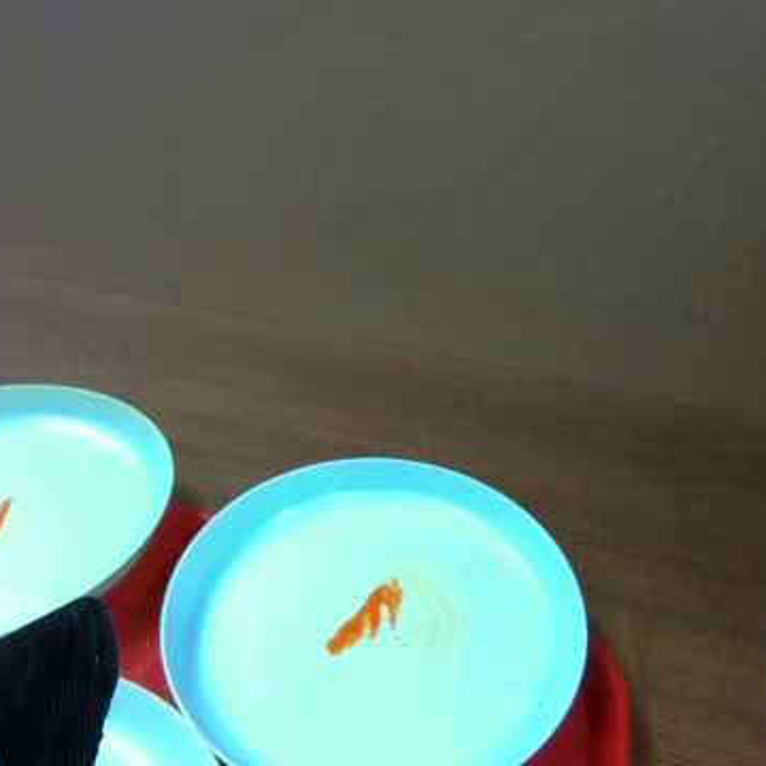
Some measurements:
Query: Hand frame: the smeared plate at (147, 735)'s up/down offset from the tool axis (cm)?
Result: Down 15.1 cm
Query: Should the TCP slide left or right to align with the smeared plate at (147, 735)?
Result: Left
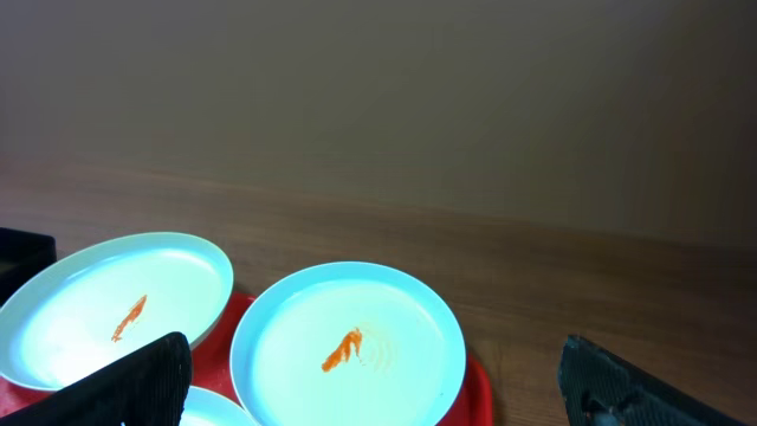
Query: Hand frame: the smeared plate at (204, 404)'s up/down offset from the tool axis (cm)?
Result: Down 15.8 cm
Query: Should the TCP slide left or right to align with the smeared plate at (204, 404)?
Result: Left
